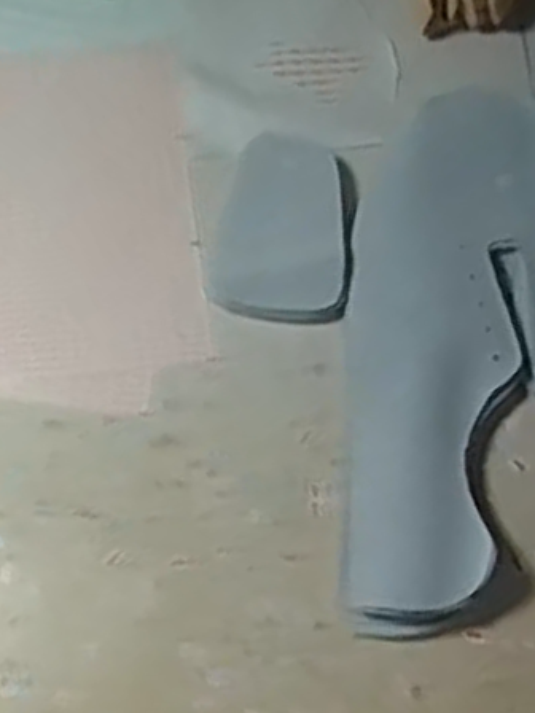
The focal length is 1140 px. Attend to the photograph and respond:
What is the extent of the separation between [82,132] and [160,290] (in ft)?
0.342

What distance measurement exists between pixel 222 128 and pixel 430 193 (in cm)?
12.4

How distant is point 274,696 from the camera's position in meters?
0.526

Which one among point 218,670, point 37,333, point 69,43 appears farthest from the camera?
point 69,43

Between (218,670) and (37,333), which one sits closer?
(218,670)

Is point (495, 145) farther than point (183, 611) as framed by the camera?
Yes

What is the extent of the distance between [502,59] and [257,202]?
0.613 feet

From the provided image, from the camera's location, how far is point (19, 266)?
1.978 feet

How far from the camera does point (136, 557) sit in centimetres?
54.8

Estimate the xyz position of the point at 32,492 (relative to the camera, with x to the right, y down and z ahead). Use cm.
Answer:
(-11.5, 6.6, 55.3)

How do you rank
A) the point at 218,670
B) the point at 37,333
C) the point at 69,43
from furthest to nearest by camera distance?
the point at 69,43, the point at 37,333, the point at 218,670

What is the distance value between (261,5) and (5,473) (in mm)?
319

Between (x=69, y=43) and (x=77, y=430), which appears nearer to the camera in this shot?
(x=77, y=430)

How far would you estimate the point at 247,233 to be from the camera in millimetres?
581

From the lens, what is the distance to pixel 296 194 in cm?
59.8

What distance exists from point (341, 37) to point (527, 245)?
174mm

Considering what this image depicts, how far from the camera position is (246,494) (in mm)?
565

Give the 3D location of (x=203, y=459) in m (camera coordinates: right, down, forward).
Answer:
(-0.032, 0.051, 0.568)

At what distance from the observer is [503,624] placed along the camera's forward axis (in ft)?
1.792

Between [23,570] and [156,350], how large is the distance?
5.12 inches

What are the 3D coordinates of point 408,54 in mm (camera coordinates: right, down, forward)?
(83, -177, 670)

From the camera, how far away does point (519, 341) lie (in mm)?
589

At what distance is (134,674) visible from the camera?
1.724 feet
